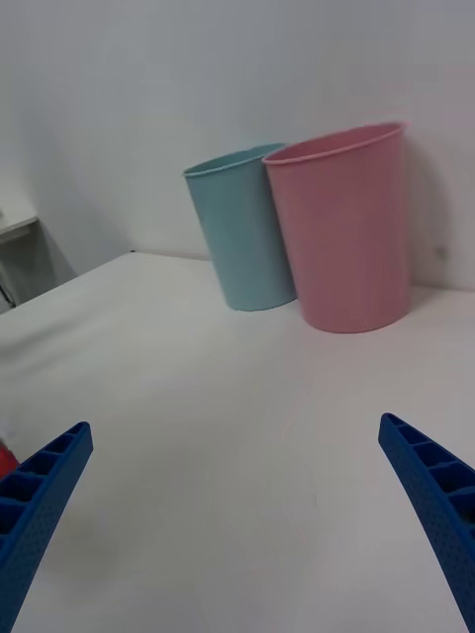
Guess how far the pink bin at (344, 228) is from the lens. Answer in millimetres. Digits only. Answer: 429
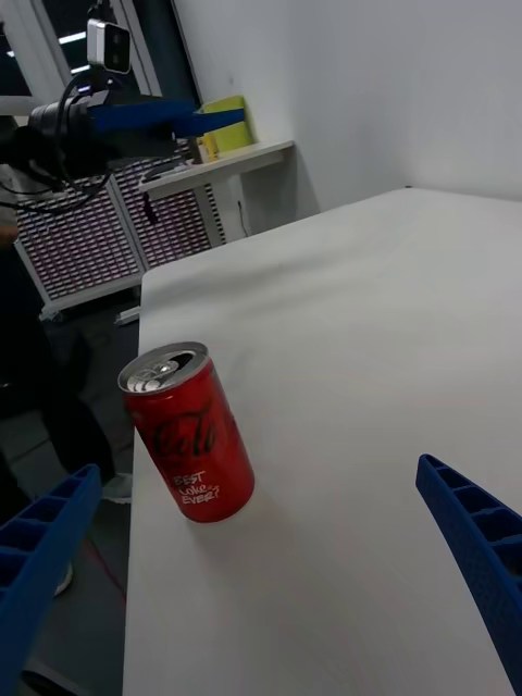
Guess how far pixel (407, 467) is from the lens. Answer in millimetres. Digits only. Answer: 261
